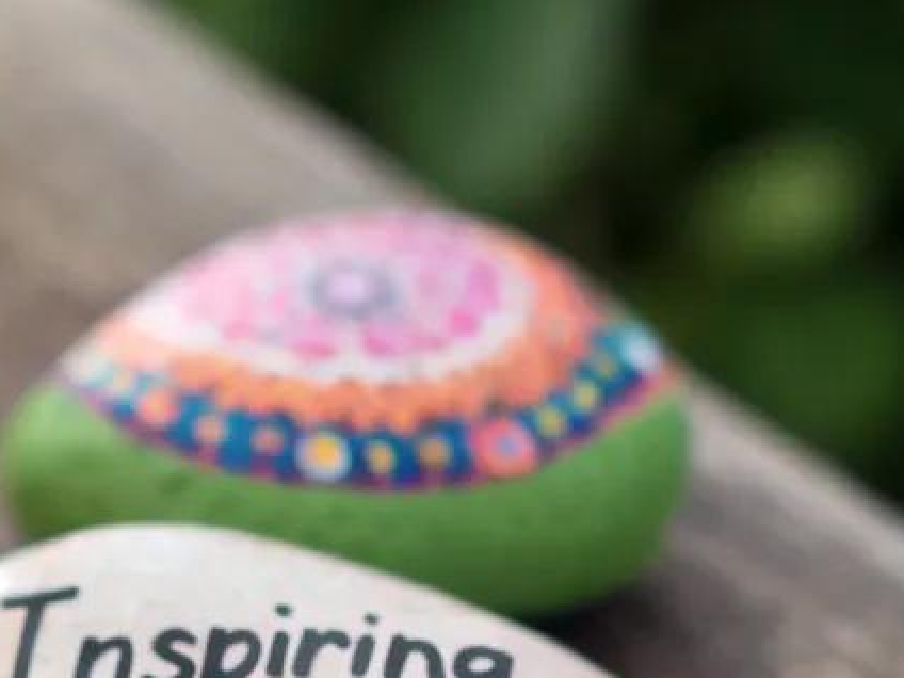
Operator: Which object has the greater depth, pixel x=783, y=668 or pixel x=254, y=674? Reply in plain English.
Robot: Given pixel x=783, y=668 and pixel x=254, y=674, the farther one from the lens is pixel x=783, y=668.
Operator: Distance between pixel x=465, y=448 and the green stone with pink mandala seen at x=367, y=412 please
Roughly is fine. Reply in plain English.
Robot: The straight-line distance between pixel x=465, y=448 and the green stone with pink mandala seen at x=367, y=412 is 1 centimeter.
Operator: camera to the green stone with pink mandala seen at x=367, y=412 distance pls
Roughly is fine. Reply in plain English.
Robot: The distance from the camera to the green stone with pink mandala seen at x=367, y=412 is 45 centimeters.
Operator: distance from camera to pixel x=246, y=587? Roughly is fine. Reply in plain English.
Robot: The image puts pixel x=246, y=587 at a depth of 42 centimeters.
Operator: How far is pixel x=465, y=448 from me, looking through this camera? Roughly is fine. Reply in plain English.
Robot: Pixel x=465, y=448 appears at a camera distance of 45 centimeters.
